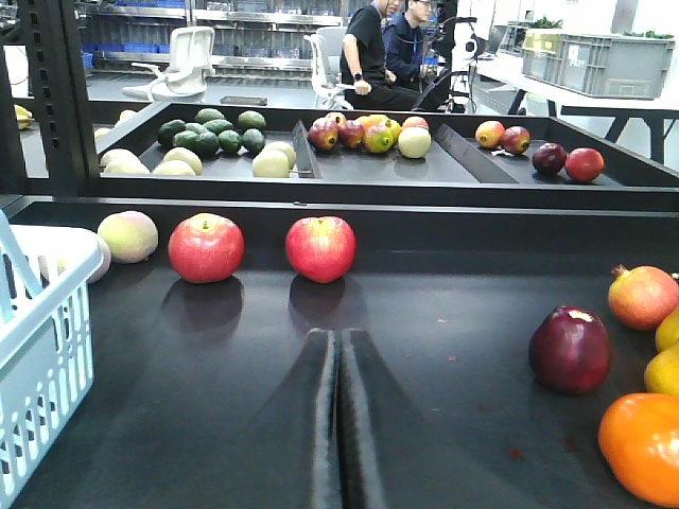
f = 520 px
In the left-right direction, how far is the basket at [46, 339] from the fingers?
22.0 cm to the left

How much more forward travel do the fingers need to be level with the basket at [46, 339]?
25.2 cm

